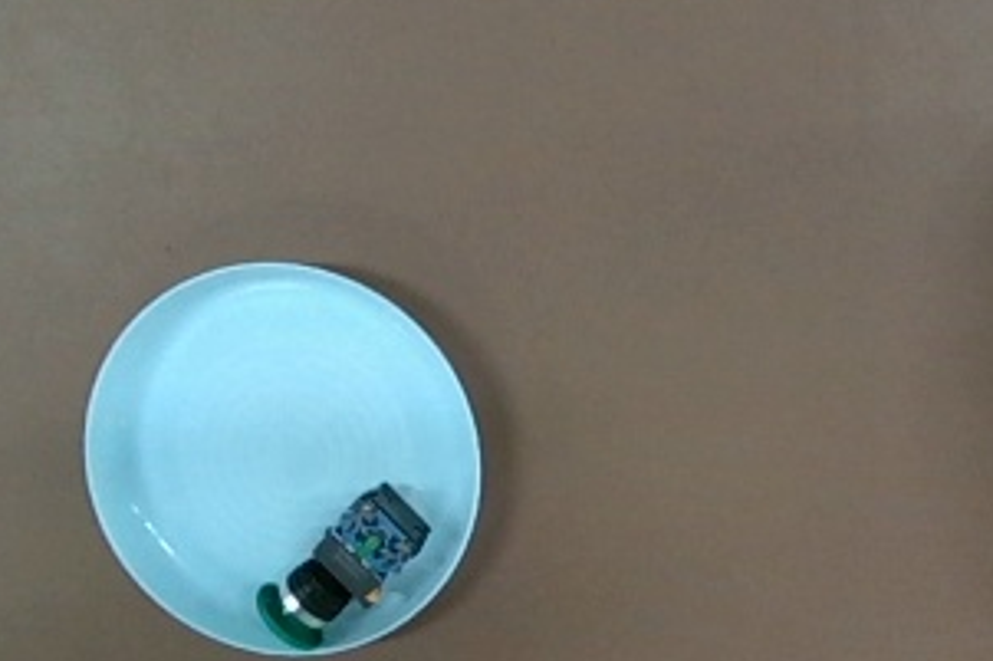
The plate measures 0.19 metres across.
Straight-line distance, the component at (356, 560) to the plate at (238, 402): 0.10 metres.
